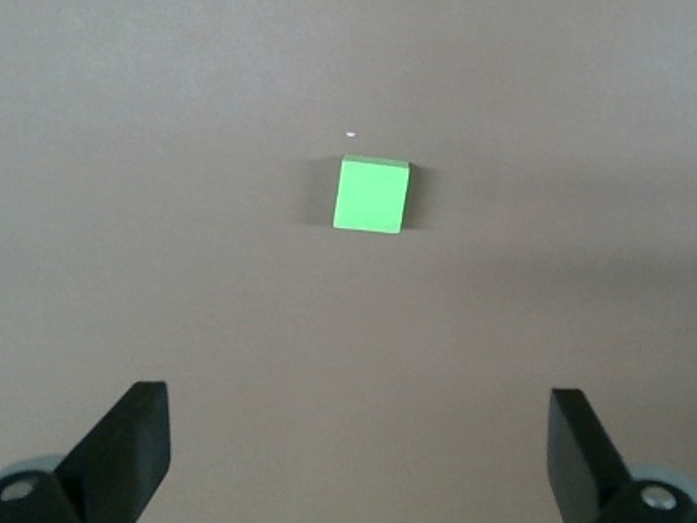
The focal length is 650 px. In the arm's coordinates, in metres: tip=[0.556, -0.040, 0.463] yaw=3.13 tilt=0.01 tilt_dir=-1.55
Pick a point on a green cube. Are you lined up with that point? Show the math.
Green cube: at (371, 199)
Spot straight below the gripper: (389, 209)
Error right in the image ~ -0.017 m
Error up in the image ~ 0.010 m
Image right, in the arm's axes = (cos(yaw), sin(yaw)) = (cos(3.13), sin(3.13)) = (-1.000, 0.012)
Image up, in the arm's axes = (-sin(yaw), cos(yaw)) = (-0.012, -1.000)
Move = error right * image right + error up * image up = -0.017 * (-1.000, 0.012) + 0.010 * (-0.012, -1.000) = (0.017, -0.010) m
New position = tip + move = (0.556, -0.040) + (0.017, -0.010) = (0.573, -0.050) m
Distance to move = sqrt(0.017**2 + (-0.010)**2) = 0.01972 m
Lined up (within 0.02 m)? 0.01972 < 0.02, so yes
